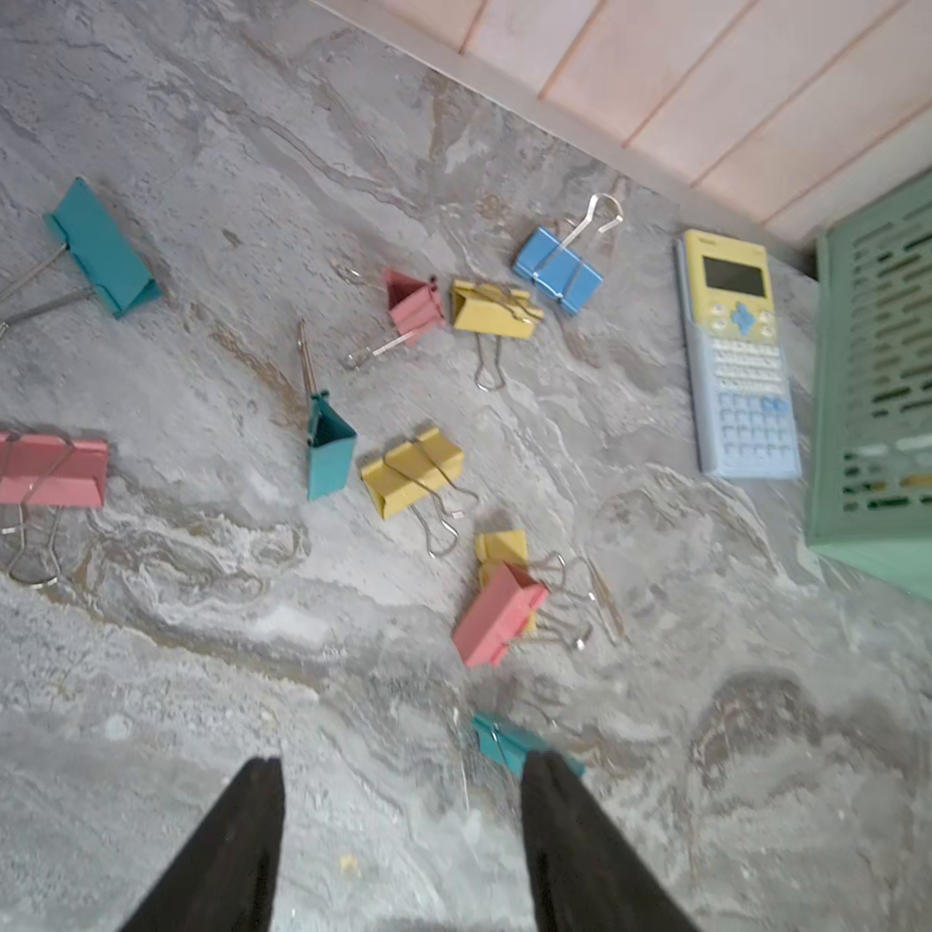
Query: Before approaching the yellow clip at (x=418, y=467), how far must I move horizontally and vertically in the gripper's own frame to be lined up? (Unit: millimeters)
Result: right 8, down 28
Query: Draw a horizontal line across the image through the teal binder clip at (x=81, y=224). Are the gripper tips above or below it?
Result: below
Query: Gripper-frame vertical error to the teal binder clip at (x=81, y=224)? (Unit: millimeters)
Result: up 77
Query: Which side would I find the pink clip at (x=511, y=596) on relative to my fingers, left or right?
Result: right
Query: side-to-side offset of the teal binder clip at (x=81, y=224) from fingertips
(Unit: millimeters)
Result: left 144
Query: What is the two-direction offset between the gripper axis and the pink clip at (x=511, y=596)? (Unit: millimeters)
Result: right 52, down 72
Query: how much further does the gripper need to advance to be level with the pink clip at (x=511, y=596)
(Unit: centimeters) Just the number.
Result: 13.6
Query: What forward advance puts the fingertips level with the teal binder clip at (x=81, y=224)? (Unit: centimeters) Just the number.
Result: 19.5
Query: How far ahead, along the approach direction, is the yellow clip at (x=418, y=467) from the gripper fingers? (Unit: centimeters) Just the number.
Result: 17.7
